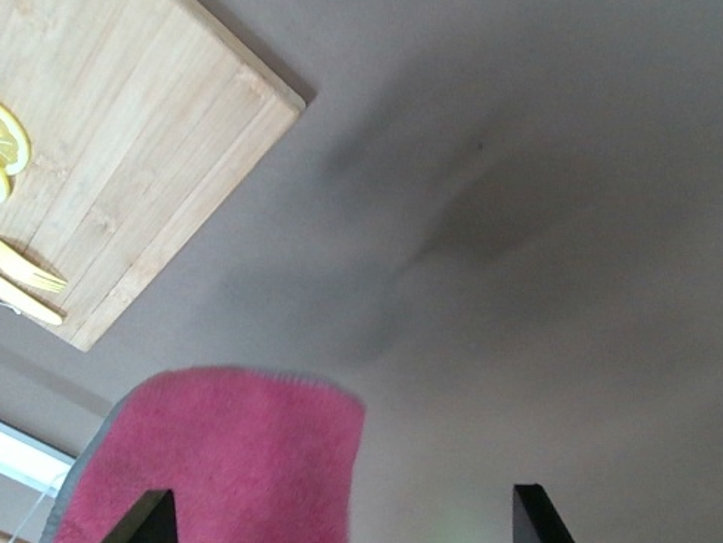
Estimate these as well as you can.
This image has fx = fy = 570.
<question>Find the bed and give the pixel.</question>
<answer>No bed in this image</answer>
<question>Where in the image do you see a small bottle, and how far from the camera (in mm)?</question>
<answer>Not in frame</answer>
